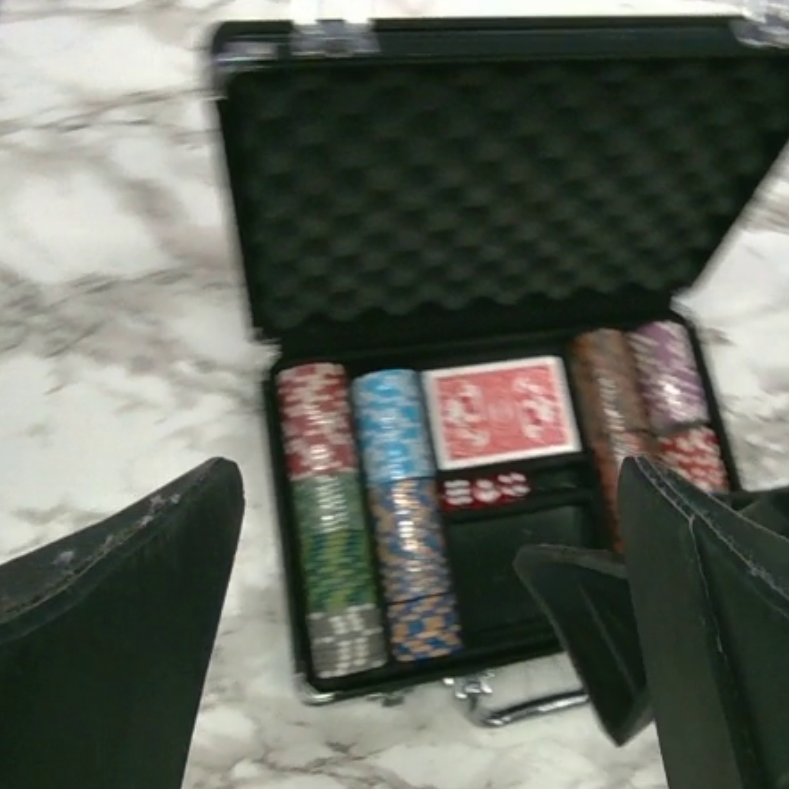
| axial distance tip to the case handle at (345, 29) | 220mm. |
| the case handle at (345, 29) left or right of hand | Left. |
